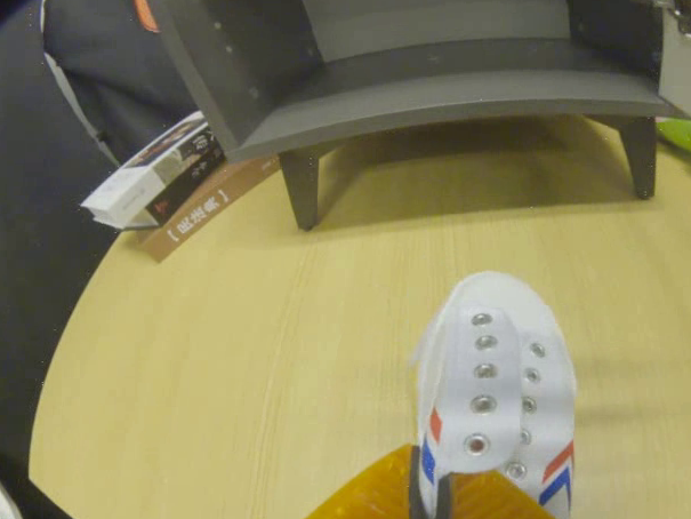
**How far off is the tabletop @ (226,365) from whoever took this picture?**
10.2 in

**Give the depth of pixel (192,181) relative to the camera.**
16.7 in

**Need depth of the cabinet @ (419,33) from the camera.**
14.0 in

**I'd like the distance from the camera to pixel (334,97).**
10.8 in

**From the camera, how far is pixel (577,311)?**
7.7 in

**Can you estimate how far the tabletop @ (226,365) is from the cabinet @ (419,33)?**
17.1 in

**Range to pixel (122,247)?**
19.3 in

